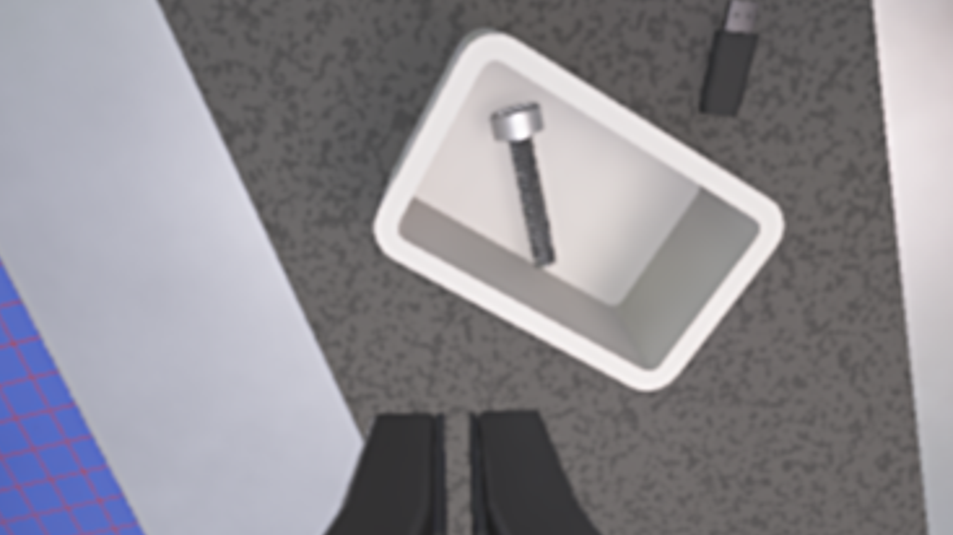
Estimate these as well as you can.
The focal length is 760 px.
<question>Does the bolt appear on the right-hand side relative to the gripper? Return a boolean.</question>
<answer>true</answer>
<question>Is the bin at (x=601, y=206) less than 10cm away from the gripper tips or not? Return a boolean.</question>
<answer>false</answer>
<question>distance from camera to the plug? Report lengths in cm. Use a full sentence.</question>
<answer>The plug sits 32.9cm from the camera.</answer>
